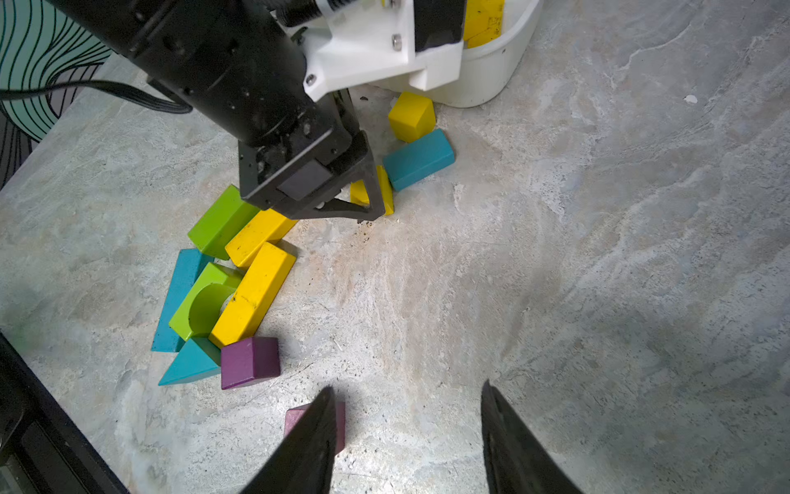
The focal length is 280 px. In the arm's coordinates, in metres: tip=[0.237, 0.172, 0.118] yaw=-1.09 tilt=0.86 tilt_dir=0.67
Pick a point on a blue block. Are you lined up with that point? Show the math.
Blue block: pixel (424, 157)
Where the gripper would land if lowered straight down: (438, 381)
Error right in the picture ≈ -0.004 m
Error up in the picture ≈ 0.172 m
Picture right, in the arm's axes = (cos(yaw), sin(yaw)) = (cos(-1.09), sin(-1.09)) = (0.462, -0.887)
Picture up, in the arm's axes = (-sin(yaw), cos(yaw)) = (0.887, 0.462)
Move = error right × picture right + error up × picture up = -0.004 × (0.462, -0.887) + 0.172 × (0.887, 0.462) = (0.151, 0.083) m
New position = tip + move = (0.237, 0.172) + (0.151, 0.083) = (0.388, 0.255) m
Distance to move = √(0.151² + 0.083²) = 0.172 m
Lined up (within 0.02 m)? 0.172 ≥ 0.02, so no
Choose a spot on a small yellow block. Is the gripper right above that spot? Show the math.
Small yellow block: pixel (237, 325)
Where the gripper would land if lowered straight down: (438, 381)
Error right in the picture ≈ -0.165 m
Error up in the picture ≈ 0.038 m
Picture right, in the arm's axes = (cos(yaw), sin(yaw)) = (cos(-1.09), sin(-1.09)) = (0.462, -0.887)
Picture up, in the arm's axes = (-sin(yaw), cos(yaw)) = (0.887, 0.462)
Move = error right × picture right + error up × picture up = -0.165 × (0.462, -0.887) + 0.038 × (0.887, 0.462) = (-0.043, 0.164) m
New position = tip + move = (0.237, 0.172) + (-0.043, 0.164) = (0.194, 0.336) m
Distance to move = √((-0.043)² + 0.164²) = 0.170 m
Lined up (within 0.02 m)? 0.170 ≥ 0.02, so no
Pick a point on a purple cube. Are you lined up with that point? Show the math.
Purple cube: pixel (251, 357)
Where the gripper would land if lowered straight down: (438, 381)
Error right in the picture ≈ -0.136 m
Error up in the picture ≈ 0.014 m
Picture right, in the arm's axes = (cos(yaw), sin(yaw)) = (cos(-1.09), sin(-1.09)) = (0.462, -0.887)
Picture up, in the arm's axes = (-sin(yaw), cos(yaw)) = (0.887, 0.462)
Move = error right × picture right + error up × picture up = -0.136 × (0.462, -0.887) + 0.014 × (0.887, 0.462) = (-0.050, 0.127) m
New position = tip + move = (0.237, 0.172) + (-0.050, 0.127) = (0.187, 0.299) m
Distance to move = √((-0.050)² + 0.127²) = 0.136 m
Lined up (within 0.02 m)? 0.136 ≥ 0.02, so no
